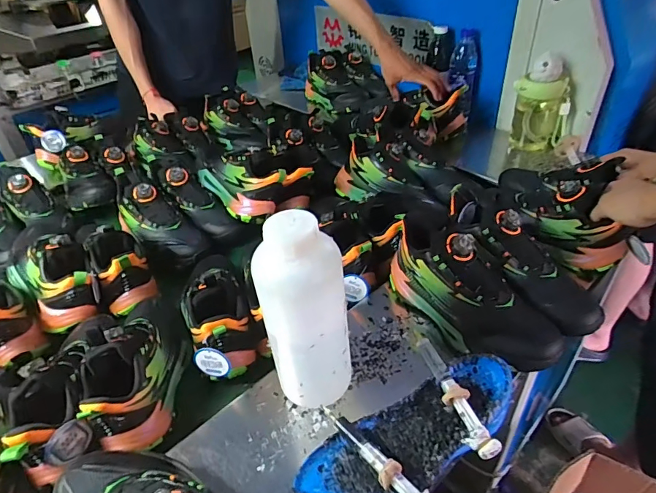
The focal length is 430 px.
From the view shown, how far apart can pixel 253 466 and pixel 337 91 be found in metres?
1.010

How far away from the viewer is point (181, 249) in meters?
0.785

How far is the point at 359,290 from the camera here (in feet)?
2.238

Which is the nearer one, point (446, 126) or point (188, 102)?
point (446, 126)

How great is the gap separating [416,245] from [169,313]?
38.1 cm

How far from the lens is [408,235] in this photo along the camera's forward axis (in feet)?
2.042

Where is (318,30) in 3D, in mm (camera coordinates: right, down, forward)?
(-31, -681, 1370)

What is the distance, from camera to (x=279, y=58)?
1.578m

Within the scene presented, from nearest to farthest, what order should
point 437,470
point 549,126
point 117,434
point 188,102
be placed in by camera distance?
point 437,470 < point 117,434 < point 549,126 < point 188,102

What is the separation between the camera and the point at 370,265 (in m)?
0.729

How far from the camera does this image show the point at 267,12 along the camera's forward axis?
151.3cm

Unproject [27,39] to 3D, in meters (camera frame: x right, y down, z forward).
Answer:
(-1.054, -0.724, 1.522)

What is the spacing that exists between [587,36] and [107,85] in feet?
4.914

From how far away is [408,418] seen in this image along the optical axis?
49.2 cm

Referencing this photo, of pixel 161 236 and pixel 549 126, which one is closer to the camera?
pixel 161 236

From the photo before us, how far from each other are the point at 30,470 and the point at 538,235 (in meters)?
0.765

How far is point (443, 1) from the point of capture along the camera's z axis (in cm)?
103.4

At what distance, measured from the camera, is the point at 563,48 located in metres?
0.915

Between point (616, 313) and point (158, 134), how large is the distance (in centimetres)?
148.0

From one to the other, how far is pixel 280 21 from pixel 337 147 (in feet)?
2.386

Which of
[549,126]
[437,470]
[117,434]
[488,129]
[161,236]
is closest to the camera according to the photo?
[437,470]

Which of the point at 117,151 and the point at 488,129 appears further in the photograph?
the point at 488,129

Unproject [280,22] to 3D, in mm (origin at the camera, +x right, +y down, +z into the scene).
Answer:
(-163, -764, 1481)
